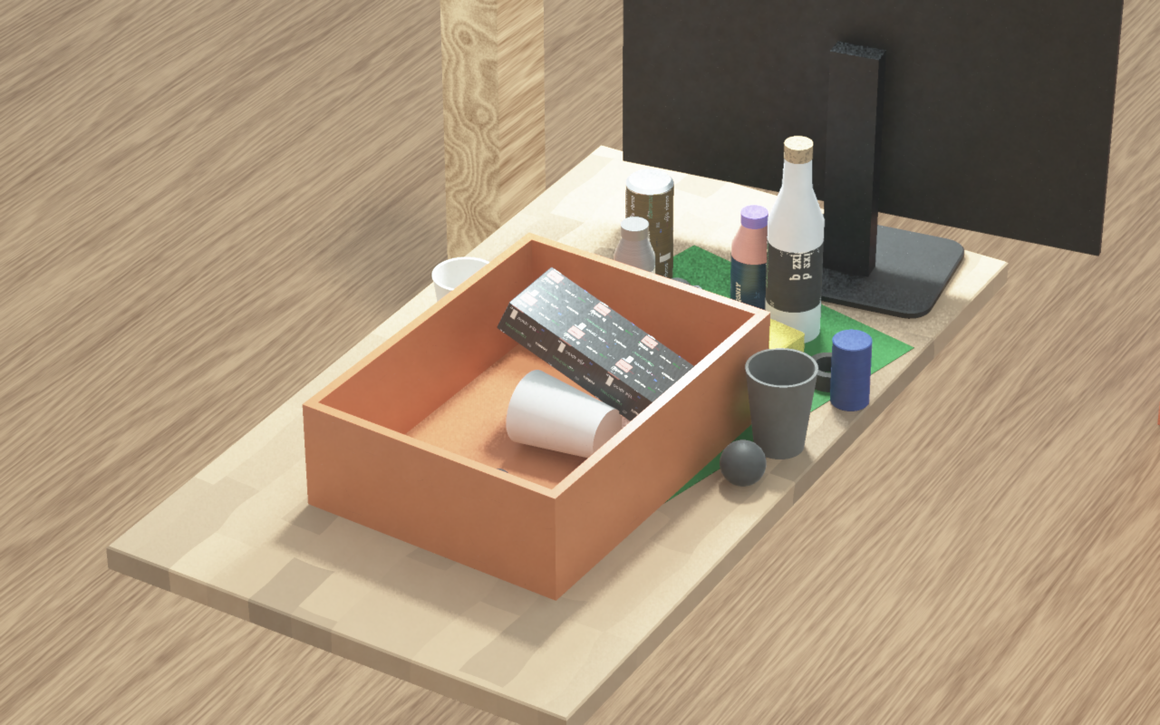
<question>dist the bottle at 749,257 to the cup at 780,400? Roughly is fine.</question>
<answer>0.3 m</answer>
<question>Say how much deeper the spot at 1136,154 sits than the bottle at 749,257. Roughly is fine.</question>
<answer>2.2 m</answer>
<question>How far does the camera sit from the cup at 780,400? Roughly is fine.</question>
<answer>3.4 m</answer>
<question>distance camera the ball at 742,463
Roughly is fine.</question>
<answer>3.4 m</answer>
<question>Determine the distance from the spot at 855,236 to the ball at 742,463. Roughly is fine.</question>
<answer>0.4 m</answer>
<question>Given the spot at 855,236 and the spot at 223,173, return the one closer to the camera.</question>
<answer>the spot at 855,236</answer>
<question>Is the camera closer to the spot at 611,140 than to the spot at 1056,212? (Y/N)</question>
<answer>N</answer>
<question>the spot at 16,29 further than 4 m from cam
(Y/N)</question>
<answer>Y</answer>
